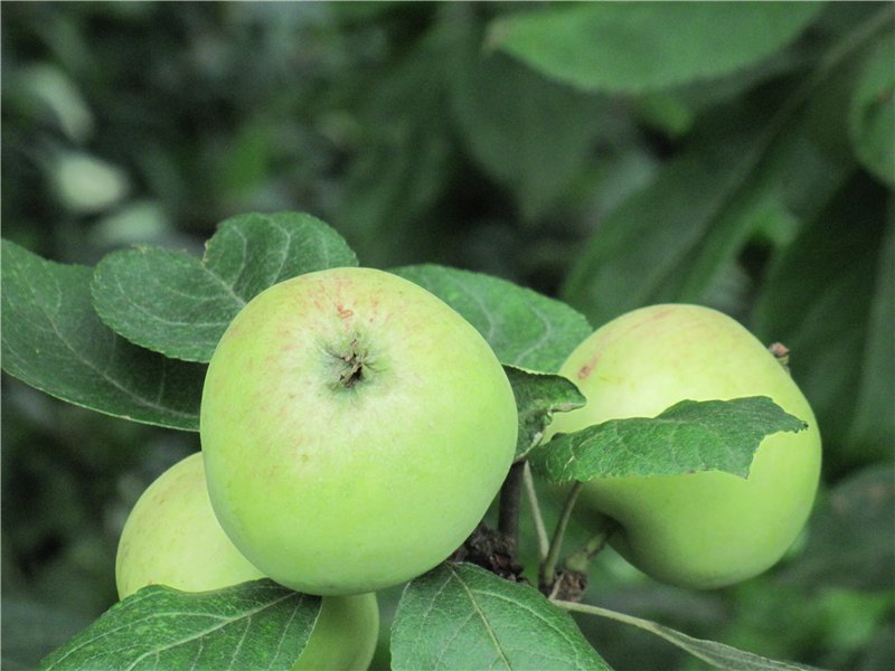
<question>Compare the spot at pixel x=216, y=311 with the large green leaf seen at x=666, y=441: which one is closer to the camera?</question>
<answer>Going with the large green leaf seen at x=666, y=441.</answer>
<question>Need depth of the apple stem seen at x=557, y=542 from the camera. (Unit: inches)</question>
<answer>Looks like 15.0 inches.</answer>
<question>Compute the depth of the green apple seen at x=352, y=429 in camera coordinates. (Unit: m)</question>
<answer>About 0.318 meters.</answer>
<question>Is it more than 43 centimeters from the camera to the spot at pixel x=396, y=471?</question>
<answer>No.</answer>
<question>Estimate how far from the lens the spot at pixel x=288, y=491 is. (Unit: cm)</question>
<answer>Depth: 31.7 centimeters.</answer>
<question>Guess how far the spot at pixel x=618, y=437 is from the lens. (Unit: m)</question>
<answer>0.348 meters.</answer>
